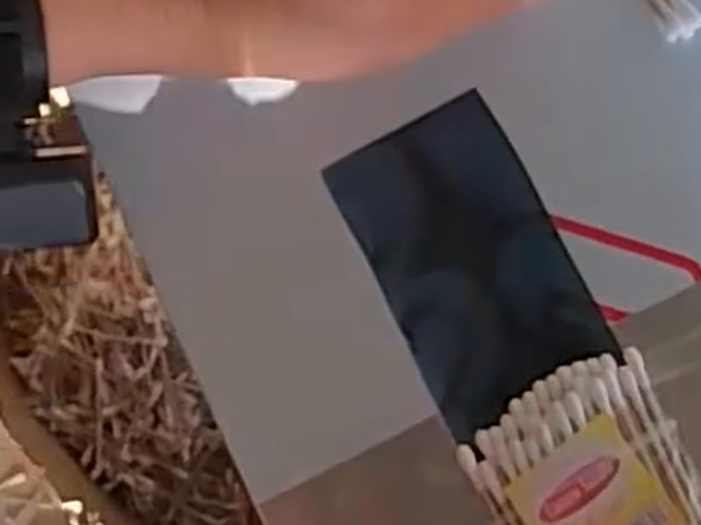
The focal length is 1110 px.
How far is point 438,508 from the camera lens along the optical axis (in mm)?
352

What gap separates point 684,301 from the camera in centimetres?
35.3

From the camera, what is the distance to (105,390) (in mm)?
731

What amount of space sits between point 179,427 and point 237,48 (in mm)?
453

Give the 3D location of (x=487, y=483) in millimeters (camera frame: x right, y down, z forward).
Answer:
(42, 68, 345)

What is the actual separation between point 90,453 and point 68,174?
1.447 ft

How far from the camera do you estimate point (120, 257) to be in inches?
29.88

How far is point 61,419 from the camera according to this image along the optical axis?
0.733 metres

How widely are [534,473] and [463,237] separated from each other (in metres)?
0.079

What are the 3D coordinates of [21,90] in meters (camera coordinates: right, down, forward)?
(-0.090, -0.047, 0.309)

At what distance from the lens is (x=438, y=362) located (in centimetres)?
36.0

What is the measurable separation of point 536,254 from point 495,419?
0.181 feet

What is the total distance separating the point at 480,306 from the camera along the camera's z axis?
14.23 inches

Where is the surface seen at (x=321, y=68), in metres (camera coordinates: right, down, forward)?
(-0.008, -0.055, 0.314)

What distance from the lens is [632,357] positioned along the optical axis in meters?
0.349

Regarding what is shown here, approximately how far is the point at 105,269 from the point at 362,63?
47.8 centimetres

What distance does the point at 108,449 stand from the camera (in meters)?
0.726
